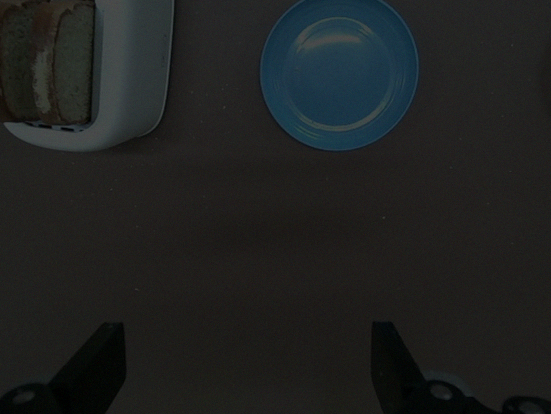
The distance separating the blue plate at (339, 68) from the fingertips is 0.43 metres.
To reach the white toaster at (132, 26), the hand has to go left.
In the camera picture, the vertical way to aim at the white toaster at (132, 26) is up.
